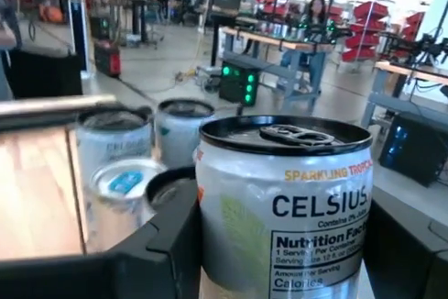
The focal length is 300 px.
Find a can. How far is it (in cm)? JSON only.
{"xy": [184, 113], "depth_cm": 28.1}
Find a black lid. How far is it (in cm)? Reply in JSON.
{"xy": [281, 136], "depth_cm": 9.1}
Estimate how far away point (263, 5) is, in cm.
400.0
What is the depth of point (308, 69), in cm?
352.5
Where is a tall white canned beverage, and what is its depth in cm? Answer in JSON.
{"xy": [283, 166], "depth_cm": 7.4}
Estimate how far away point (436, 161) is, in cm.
245.0
